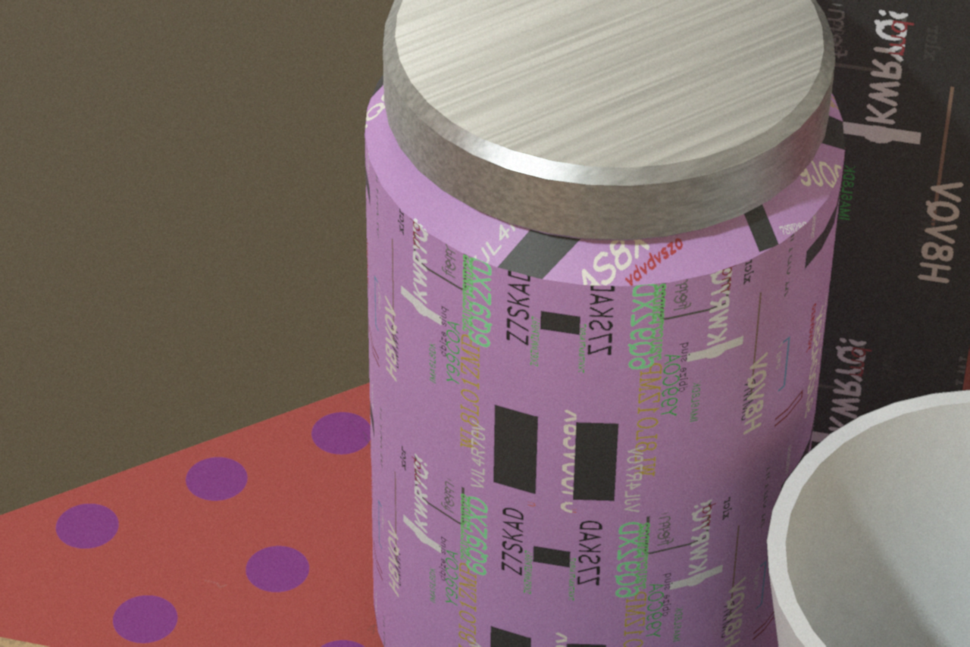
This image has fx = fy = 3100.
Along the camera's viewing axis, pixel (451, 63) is 50.2 centimetres out.
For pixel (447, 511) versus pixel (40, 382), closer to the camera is pixel (447, 511).
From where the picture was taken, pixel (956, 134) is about 55.9 centimetres away.
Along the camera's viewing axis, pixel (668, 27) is 51.0 centimetres out.
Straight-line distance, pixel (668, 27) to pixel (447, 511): 9.4 centimetres.
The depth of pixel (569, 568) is 53.6 centimetres.
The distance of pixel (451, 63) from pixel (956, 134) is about 10.8 centimetres.
